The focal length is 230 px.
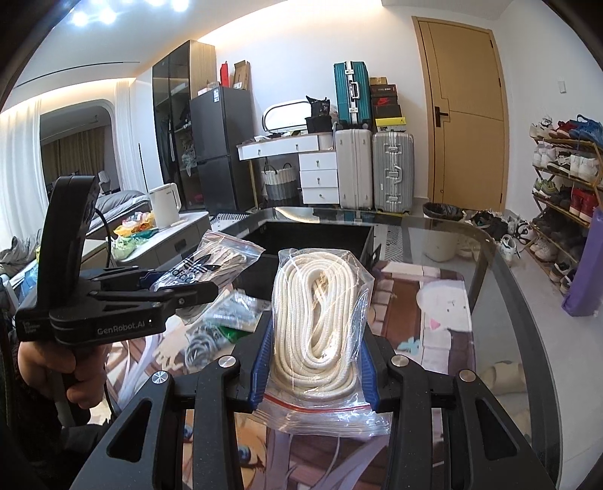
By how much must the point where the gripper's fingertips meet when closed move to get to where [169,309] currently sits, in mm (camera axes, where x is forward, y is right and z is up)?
(11, -103, 2)

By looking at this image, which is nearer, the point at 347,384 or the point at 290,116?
the point at 347,384

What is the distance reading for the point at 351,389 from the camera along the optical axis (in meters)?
0.095

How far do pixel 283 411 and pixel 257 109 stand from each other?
2.856 m

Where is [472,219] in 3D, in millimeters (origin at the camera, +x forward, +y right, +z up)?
(1609, 1364, 347)

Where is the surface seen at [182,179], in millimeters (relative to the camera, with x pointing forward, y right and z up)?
(2522, -1687, 1050)

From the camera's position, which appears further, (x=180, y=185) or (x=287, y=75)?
(x=180, y=185)

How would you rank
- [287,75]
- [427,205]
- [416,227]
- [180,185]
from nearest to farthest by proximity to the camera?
1. [416,227]
2. [427,205]
3. [287,75]
4. [180,185]

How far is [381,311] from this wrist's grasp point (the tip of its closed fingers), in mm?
169

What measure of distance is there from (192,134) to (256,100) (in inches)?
32.68

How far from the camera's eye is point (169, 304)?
0.460ft

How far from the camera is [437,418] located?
0.137 meters

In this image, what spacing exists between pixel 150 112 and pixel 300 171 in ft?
7.767

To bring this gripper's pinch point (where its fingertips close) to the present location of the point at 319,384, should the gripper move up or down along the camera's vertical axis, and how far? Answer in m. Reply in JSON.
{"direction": "down", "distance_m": 0.022}

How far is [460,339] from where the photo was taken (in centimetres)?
21.1

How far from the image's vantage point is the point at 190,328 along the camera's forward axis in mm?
262

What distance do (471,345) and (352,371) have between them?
0.627 ft

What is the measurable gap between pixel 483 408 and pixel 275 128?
2.651 m

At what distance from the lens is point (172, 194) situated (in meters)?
1.057

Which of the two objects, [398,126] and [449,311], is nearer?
[449,311]

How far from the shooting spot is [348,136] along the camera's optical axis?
1.710 meters

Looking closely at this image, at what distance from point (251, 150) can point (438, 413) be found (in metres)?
2.357

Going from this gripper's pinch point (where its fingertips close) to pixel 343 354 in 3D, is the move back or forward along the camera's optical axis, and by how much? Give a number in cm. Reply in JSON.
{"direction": "back", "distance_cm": 2.6}

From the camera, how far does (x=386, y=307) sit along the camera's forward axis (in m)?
0.278

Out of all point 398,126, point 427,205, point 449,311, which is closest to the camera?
point 449,311

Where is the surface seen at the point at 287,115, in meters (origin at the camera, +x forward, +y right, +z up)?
(2.098, -0.266, 1.539)

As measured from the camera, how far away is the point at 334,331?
0.361 ft
